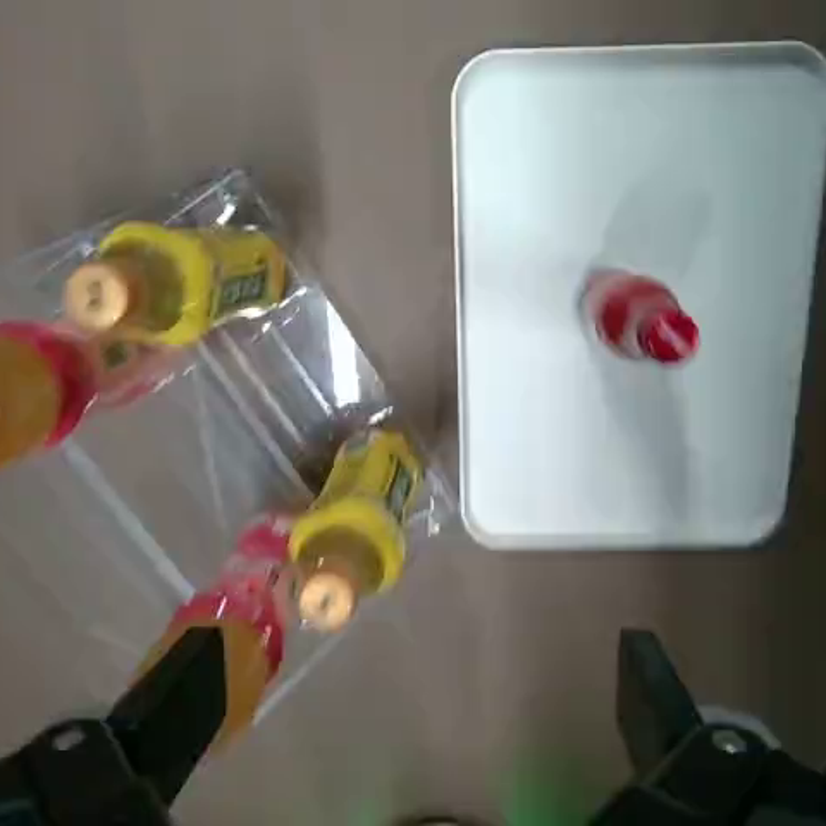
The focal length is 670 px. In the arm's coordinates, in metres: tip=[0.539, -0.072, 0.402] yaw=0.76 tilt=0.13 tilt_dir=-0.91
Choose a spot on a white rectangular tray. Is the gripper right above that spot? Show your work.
White rectangular tray: pixel (632, 475)
Spot straight below the gripper: (464, 362)
Gap right in the image ≈ 0.140 m
Gap up in the image ≈ -0.096 m
Image right, in the arm's axes = (cos(yaw), sin(yaw)) = (cos(0.76), sin(0.76)) = (0.725, 0.689)
Image up, in the arm's axes = (-sin(yaw), cos(yaw)) = (-0.689, 0.725)
Move = gap right · image right + gap up · image up = 0.140 · (0.725, 0.689) + (-0.096) · (-0.689, 0.725) = (0.168, 0.027) m
Target = tip + move = (0.539, -0.072) + (0.168, 0.027) = (0.707, -0.045) m
Length of the move = √(0.168² + 0.027²) = 0.170 m
Lined up (within 0.02 m)? 0.170 ≥ 0.02, so no
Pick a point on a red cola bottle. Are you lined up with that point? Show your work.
Red cola bottle: pixel (642, 322)
Spot straight below the gripper: (464, 362)
Gap right in the image ≈ 0.101 m
Gap up in the image ≈ 0.049 m
Image right, in the arm's axes = (cos(yaw), sin(yaw)) = (cos(0.76), sin(0.76)) = (0.725, 0.689)
Image up, in the arm's axes = (-sin(yaw), cos(yaw)) = (-0.689, 0.725)
Move = gap right · image right + gap up · image up = 0.101 · (0.725, 0.689) + 0.049 · (-0.689, 0.725) = (0.039, 0.105) m
Target = tip + move = (0.539, -0.072) + (0.039, 0.105) = (0.578, 0.033) m
Length of the move = √(0.039² + 0.105²) = 0.112 m
Lined up (within 0.02 m)? 0.112 ≥ 0.02, so no
